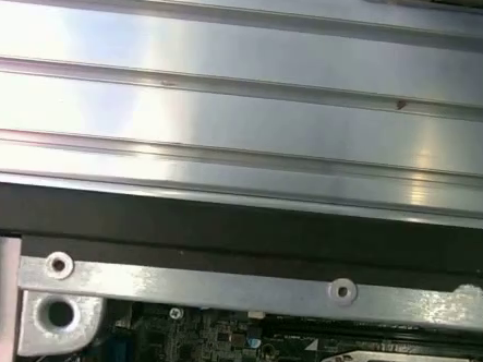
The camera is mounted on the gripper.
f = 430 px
Someone sharing the camera's viewpoint is told to glance toward the metal socket bracket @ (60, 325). With 12 o'clock straight ahead, should they glance nearer 9 o'clock or 3 o'clock? -> 9 o'clock
Would taping a card over the right half of the image leave the metal socket bracket mostly uncovered? -> yes
